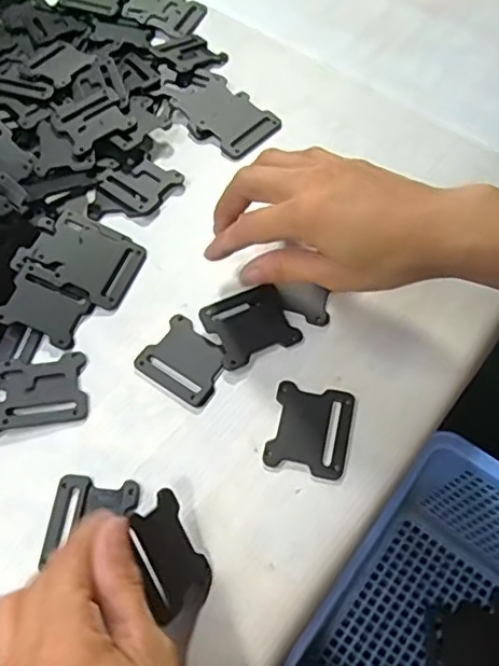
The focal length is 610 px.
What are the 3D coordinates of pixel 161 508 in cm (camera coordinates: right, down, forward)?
(-4.3, 8.5, 29.6)

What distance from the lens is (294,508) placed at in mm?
321

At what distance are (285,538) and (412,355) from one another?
129mm

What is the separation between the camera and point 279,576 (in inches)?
11.94

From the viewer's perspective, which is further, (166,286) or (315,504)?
(166,286)

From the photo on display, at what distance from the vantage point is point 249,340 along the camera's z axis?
36.6 centimetres

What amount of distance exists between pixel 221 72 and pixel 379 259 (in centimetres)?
26.6

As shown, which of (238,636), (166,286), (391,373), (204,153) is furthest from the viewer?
(204,153)

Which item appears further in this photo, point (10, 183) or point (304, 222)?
point (10, 183)

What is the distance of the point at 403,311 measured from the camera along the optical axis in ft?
1.225

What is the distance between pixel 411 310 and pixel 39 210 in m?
0.250

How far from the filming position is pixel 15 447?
34.4cm

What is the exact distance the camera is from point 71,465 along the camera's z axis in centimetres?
33.8

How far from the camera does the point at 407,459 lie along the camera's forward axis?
1.093ft

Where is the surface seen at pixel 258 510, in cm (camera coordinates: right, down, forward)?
(0.5, 9.3, 32.2)

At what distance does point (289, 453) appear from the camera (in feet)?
1.094

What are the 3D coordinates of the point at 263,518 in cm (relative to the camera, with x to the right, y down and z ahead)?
(0.7, 9.7, 31.9)

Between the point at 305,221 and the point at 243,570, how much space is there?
0.584 feet

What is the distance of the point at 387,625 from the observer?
1.413 ft

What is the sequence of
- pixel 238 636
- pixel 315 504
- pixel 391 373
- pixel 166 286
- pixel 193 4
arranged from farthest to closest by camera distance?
pixel 193 4
pixel 166 286
pixel 391 373
pixel 315 504
pixel 238 636

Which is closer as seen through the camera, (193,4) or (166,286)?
(166,286)

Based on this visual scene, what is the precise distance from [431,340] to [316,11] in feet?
1.061

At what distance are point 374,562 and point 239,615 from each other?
0.183 m
